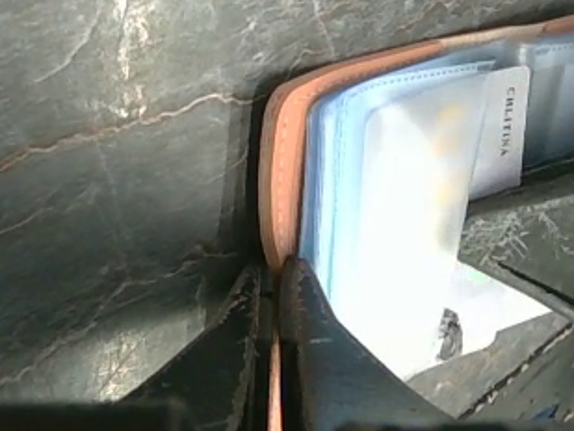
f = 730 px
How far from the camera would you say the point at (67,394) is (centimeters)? about 12.7 cm
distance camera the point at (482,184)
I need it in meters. about 0.185 m
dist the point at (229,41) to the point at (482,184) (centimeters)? about 9.1 cm
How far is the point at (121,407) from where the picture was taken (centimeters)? about 3.5 cm
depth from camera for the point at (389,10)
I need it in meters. about 0.148 m
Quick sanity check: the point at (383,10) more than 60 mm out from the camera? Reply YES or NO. YES
